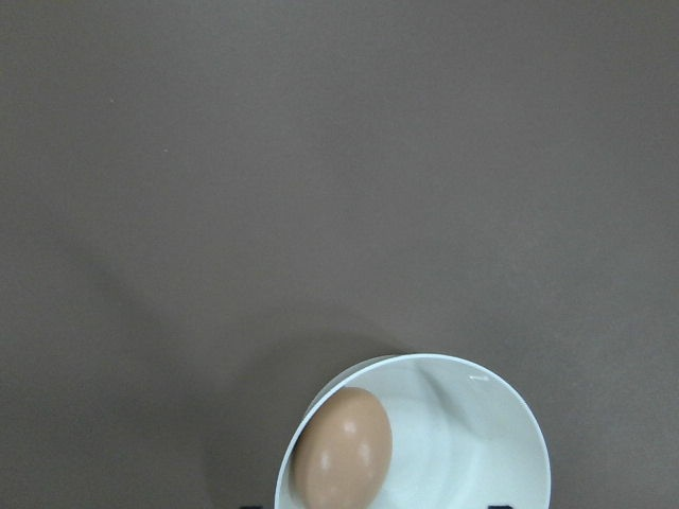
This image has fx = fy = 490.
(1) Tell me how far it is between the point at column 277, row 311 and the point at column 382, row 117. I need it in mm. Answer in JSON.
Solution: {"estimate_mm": 108}
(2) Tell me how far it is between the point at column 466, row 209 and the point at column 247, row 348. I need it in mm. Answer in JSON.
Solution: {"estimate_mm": 129}
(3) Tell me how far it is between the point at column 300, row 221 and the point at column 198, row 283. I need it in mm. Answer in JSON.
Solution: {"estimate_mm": 56}
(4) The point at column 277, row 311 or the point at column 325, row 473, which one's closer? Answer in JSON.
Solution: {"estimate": "point at column 325, row 473"}
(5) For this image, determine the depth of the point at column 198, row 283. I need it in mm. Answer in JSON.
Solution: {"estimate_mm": 231}
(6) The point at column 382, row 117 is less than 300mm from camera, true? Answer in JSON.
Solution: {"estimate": true}
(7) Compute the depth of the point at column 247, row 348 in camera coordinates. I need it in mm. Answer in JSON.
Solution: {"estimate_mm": 236}
